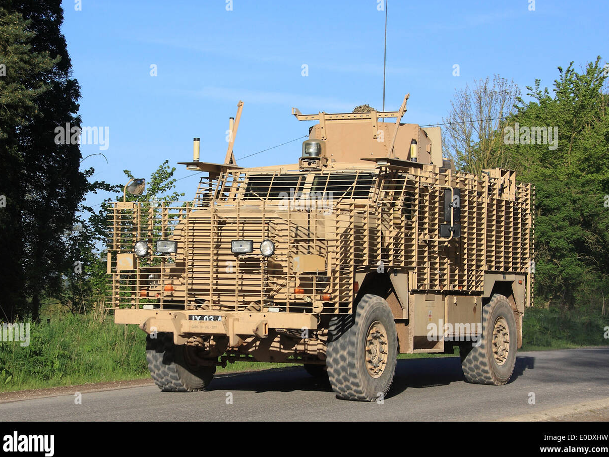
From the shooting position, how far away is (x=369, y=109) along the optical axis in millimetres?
16412

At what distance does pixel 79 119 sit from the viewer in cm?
2798

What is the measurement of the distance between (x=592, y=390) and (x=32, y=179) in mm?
19087

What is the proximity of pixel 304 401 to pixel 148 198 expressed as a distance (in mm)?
11090

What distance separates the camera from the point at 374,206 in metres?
11.8

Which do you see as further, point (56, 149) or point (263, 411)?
point (56, 149)

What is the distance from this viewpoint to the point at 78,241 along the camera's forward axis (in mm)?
26447

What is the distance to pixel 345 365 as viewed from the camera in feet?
36.5

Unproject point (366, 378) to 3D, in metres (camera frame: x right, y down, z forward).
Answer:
(0.81, 1.97, 11.26)

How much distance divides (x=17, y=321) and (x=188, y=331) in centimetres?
708

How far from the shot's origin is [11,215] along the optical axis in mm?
24087

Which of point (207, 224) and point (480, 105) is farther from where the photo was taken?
point (480, 105)

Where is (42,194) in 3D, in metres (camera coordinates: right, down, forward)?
(-8.28, -1.08, 27.07)

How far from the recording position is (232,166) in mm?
14279

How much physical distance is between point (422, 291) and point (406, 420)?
3.25 m

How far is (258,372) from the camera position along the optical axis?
54.6 feet

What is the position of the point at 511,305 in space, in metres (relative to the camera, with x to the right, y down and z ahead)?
(3.83, 1.43, 15.85)

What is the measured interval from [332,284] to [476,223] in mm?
4431

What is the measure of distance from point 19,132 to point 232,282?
1632cm

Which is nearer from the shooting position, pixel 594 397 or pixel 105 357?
pixel 594 397

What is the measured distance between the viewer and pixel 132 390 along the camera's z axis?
1316 centimetres
